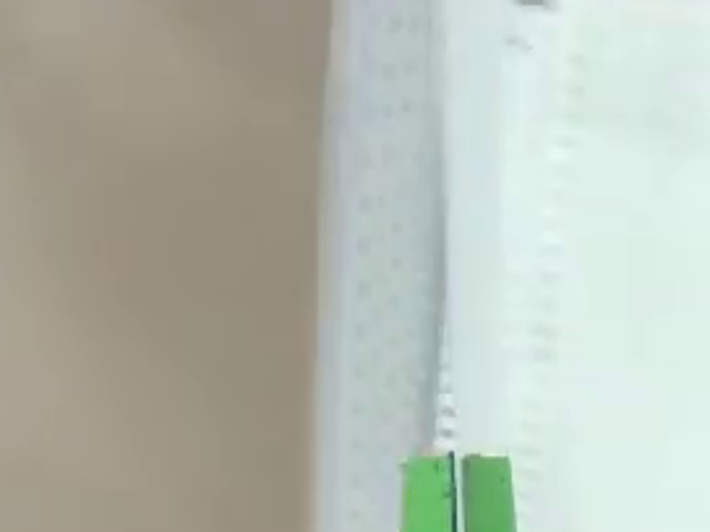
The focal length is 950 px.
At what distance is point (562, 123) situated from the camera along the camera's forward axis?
28.0 cm

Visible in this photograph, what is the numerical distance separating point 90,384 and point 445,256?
0.557 ft

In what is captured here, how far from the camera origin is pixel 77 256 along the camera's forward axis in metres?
0.37

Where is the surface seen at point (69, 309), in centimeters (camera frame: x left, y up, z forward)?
(11.9, -1.7, 38.0)

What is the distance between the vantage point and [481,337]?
307 mm

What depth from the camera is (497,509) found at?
0.407ft

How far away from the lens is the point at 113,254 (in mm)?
364

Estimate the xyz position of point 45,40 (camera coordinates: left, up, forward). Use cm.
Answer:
(12.4, 8.8, 35.5)

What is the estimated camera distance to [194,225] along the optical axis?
34.6 centimetres

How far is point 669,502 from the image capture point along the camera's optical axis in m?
0.29

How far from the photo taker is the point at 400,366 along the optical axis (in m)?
0.30

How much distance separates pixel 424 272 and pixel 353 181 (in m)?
0.07

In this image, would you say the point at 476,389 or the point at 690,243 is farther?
the point at 476,389

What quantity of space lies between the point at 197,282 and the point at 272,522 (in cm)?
9.8

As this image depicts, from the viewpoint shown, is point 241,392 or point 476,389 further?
point 241,392

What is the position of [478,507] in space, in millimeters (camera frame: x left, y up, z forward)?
(-16, -33, 125)

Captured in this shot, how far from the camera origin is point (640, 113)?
10.62 inches

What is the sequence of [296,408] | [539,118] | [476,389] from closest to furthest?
[539,118] → [476,389] → [296,408]

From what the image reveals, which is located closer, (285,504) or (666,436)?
(666,436)

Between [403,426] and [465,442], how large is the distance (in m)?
0.03

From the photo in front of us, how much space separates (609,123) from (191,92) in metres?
0.15

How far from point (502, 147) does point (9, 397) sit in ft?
0.83

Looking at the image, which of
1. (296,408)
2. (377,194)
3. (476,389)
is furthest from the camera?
(296,408)
